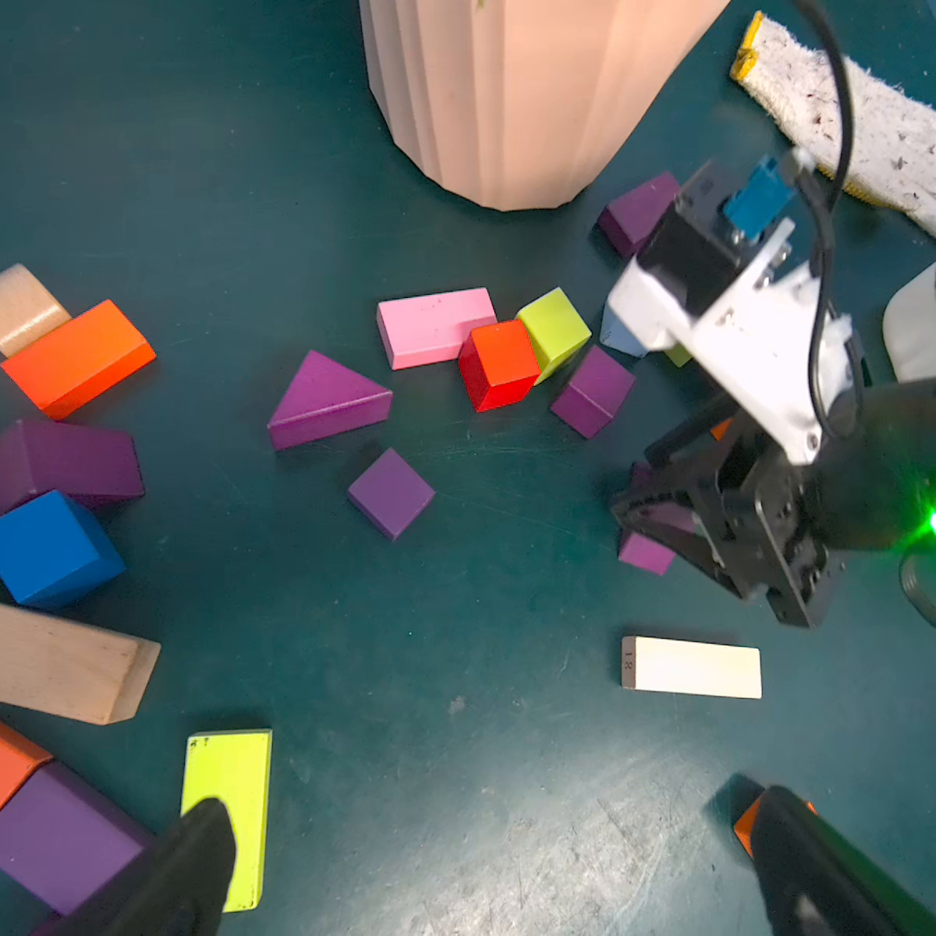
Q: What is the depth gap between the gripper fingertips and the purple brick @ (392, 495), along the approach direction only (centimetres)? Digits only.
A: 15.8
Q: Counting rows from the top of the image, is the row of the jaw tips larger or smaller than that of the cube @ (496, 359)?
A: larger
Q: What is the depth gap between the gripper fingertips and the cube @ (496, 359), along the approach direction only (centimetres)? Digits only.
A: 19.7
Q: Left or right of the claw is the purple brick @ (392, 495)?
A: left
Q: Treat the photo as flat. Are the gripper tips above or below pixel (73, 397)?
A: below
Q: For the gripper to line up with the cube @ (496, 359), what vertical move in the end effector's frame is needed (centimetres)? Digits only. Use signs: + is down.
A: -3.3
